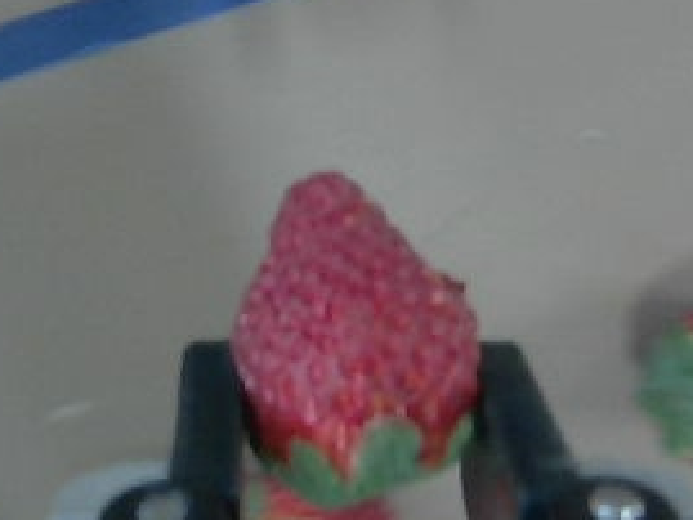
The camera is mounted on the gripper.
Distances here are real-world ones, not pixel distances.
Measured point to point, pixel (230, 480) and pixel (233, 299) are 111 millimetres apart.
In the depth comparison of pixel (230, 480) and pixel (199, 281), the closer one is pixel (230, 480).
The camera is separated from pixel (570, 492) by 120 millimetres.
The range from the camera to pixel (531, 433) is 134 millimetres.
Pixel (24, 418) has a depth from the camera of 236 millimetres.
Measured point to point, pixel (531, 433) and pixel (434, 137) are 101 millimetres apart.
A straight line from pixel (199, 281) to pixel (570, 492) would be 122 millimetres long.
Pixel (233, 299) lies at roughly 234 millimetres from the camera.
